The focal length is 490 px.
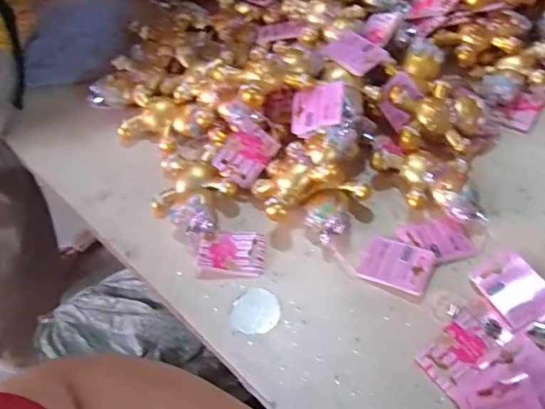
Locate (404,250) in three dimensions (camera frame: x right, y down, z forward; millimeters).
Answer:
(121, 42, 449)

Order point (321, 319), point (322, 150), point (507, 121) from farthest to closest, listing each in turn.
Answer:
point (507, 121), point (322, 150), point (321, 319)

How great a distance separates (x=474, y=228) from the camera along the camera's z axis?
1.524 ft

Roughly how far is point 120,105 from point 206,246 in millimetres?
262

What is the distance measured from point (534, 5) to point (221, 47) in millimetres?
410

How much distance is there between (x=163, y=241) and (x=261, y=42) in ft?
0.97

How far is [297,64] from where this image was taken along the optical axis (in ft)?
1.74

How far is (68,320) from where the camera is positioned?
64.5cm

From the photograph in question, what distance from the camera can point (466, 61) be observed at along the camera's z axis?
0.57m

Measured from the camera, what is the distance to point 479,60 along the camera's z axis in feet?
1.96

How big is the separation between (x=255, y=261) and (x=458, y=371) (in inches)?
7.83

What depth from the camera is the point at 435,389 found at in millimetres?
376

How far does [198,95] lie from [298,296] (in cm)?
26.0

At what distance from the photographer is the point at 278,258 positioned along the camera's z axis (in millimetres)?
471

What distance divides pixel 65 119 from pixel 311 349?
418mm

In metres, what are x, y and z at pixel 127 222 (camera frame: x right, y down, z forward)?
(-0.152, 0.019, 0.519)

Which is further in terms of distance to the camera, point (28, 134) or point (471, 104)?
point (28, 134)

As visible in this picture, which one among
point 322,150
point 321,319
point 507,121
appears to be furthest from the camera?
point 507,121

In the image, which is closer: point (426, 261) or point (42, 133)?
point (426, 261)

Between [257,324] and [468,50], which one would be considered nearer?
[257,324]

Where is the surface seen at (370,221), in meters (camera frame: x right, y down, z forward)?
(0.098, 0.017, 0.488)

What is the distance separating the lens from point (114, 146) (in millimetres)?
588

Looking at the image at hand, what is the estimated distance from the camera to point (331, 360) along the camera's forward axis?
1.316 ft
